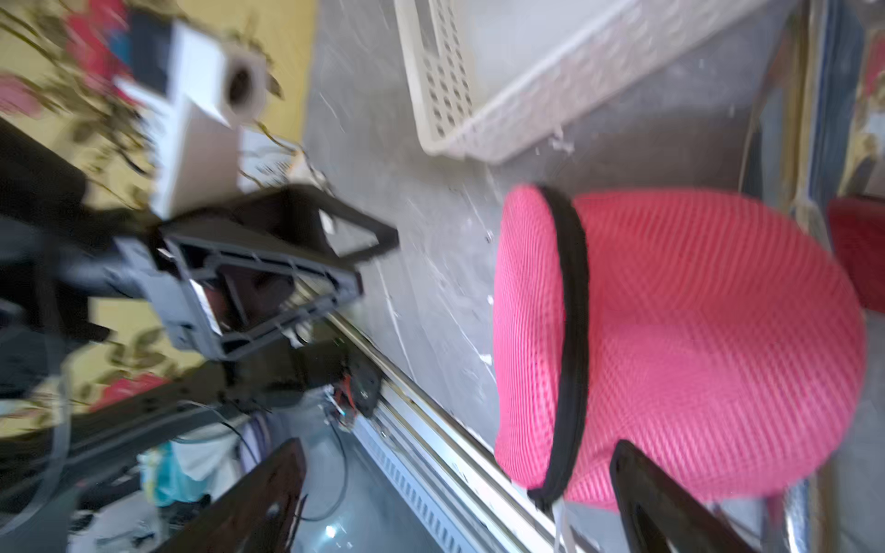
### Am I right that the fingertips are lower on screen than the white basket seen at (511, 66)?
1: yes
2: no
1

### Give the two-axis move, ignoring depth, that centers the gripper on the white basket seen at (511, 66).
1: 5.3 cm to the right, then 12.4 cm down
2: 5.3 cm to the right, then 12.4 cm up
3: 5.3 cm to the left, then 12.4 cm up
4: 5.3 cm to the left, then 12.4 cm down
2

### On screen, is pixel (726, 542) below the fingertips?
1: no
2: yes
2

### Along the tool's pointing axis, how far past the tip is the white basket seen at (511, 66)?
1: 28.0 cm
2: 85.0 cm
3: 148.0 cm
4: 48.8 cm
1

